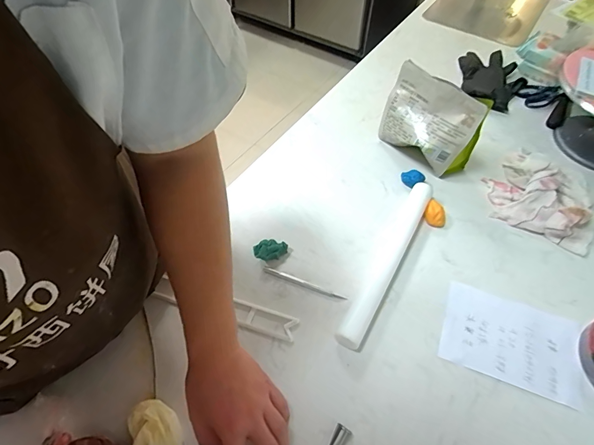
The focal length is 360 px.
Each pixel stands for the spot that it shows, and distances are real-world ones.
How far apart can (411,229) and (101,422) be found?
21.02 inches

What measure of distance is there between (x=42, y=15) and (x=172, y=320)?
436mm

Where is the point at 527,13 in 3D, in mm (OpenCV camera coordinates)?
(863, -781, 1348)

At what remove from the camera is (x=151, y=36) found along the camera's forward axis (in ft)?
0.684

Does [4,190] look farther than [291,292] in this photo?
No

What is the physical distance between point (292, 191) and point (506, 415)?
1.527 ft

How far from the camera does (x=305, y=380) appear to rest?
480 millimetres

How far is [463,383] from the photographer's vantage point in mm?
481

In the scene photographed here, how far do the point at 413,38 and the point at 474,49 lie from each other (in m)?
0.181

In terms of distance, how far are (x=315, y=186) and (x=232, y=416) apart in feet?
1.396

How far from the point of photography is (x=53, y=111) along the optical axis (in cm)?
18.7

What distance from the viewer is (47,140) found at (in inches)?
7.57

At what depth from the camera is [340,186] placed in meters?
0.701

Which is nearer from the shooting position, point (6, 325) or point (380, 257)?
point (6, 325)

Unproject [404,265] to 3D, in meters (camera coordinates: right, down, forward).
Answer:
(0.176, 0.070, 0.592)

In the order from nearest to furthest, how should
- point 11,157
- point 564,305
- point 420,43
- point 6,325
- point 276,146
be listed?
point 11,157 < point 6,325 < point 564,305 < point 276,146 < point 420,43

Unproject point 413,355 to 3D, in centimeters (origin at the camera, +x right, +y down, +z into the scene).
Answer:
(16.2, 18.6, 50.2)

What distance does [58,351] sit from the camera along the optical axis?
0.307 meters

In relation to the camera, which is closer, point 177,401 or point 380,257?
point 177,401

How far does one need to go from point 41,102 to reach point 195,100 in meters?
0.098

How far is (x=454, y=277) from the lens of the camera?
0.576m

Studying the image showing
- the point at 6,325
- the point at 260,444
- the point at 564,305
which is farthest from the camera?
the point at 564,305

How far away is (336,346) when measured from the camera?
20.00 inches
